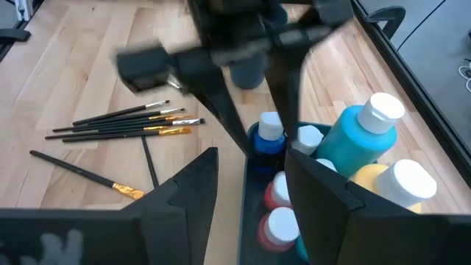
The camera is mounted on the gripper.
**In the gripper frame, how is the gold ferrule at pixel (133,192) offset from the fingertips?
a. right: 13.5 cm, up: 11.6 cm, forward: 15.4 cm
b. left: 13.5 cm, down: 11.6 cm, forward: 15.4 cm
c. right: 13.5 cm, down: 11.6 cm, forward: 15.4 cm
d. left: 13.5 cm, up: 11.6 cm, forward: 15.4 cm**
b

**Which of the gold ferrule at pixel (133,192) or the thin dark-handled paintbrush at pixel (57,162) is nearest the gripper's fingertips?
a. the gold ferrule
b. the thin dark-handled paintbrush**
a

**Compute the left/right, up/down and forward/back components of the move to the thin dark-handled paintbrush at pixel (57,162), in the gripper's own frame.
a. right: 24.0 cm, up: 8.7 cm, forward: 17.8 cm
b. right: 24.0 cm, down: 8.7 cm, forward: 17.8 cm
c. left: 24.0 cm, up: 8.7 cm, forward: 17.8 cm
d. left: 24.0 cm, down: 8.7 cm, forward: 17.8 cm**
d

